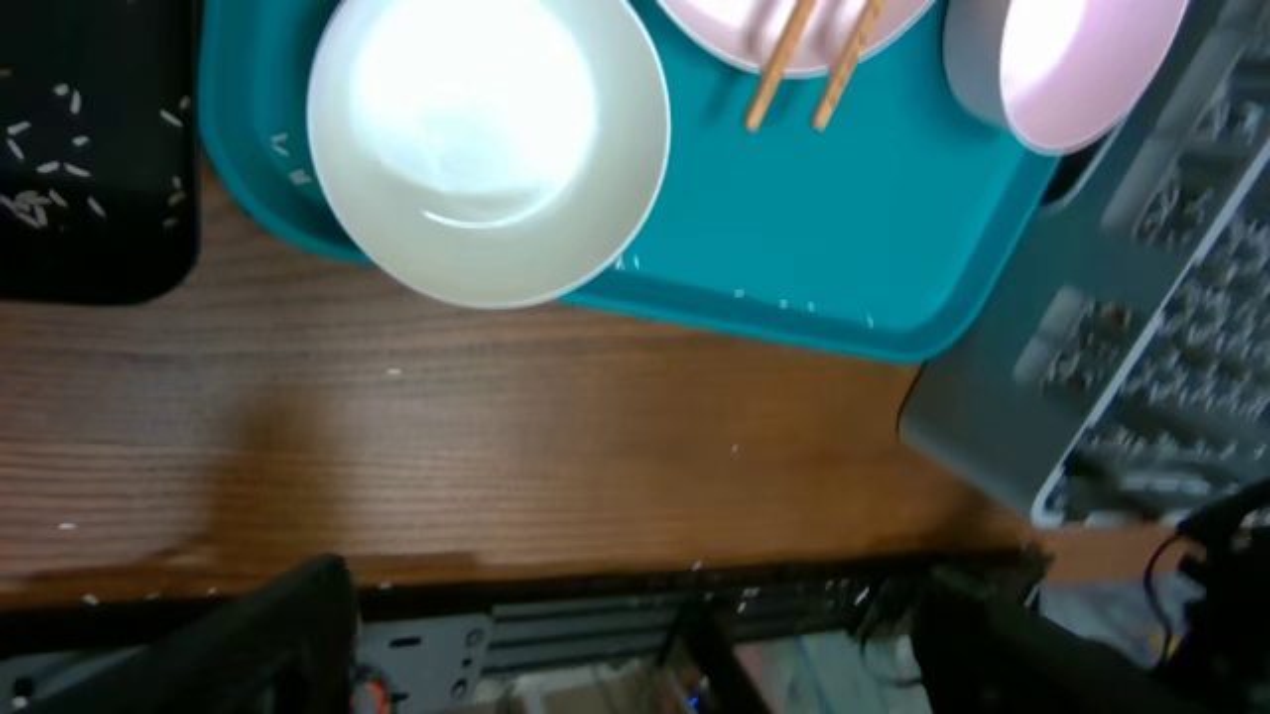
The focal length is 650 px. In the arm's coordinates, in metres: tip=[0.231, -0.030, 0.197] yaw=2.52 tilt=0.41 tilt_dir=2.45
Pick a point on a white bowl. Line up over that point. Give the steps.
White bowl: pixel (491, 100)
Where the gripper would land: (443, 237)
Gap right in the picture ≈ 0.026 m
Gap up in the picture ≈ 0.047 m
Picture right, in the arm's axes = (cos(yaw), sin(yaw)) = (cos(2.52), sin(2.52)) = (-0.813, 0.582)
Picture up, in the arm's axes = (-sin(yaw), cos(yaw)) = (-0.582, -0.813)
Move = gap right × picture right + gap up × picture up = 0.026 × (-0.813, 0.582) + 0.047 × (-0.582, -0.813) = (-0.048, -0.023) m
Target = tip + move = (0.231, -0.030) + (-0.048, -0.023) = (0.183, -0.053) m
Length of the move = √((-0.048)² + (-0.023)²) = 0.053 m
Lined up to begin with (within 0.02 m)? 0.053 ≥ 0.02, so no
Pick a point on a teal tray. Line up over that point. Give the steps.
Teal tray: pixel (826, 240)
Where the gripper would land: (443, 237)
Gap right in the picture ≈ 0.202 m
Gap up in the picture ≈ -0.029 m
Picture right, in the arm's axes = (cos(yaw), sin(yaw)) = (cos(2.52), sin(2.52)) = (-0.813, 0.582)
Picture up, in the arm's axes = (-sin(yaw), cos(yaw)) = (-0.582, -0.813)
Move = gap right × picture right + gap up × picture up = 0.202 × (-0.813, 0.582) + (-0.029) × (-0.582, -0.813) = (-0.147, 0.141) m
Target = tip + move = (0.231, -0.030) + (-0.147, 0.141) = (0.084, 0.111) m
Length of the move = √((-0.147)² + 0.141²) = 0.204 m
Lined up to begin with (within 0.02 m)? 0.204 ≥ 0.02, so no
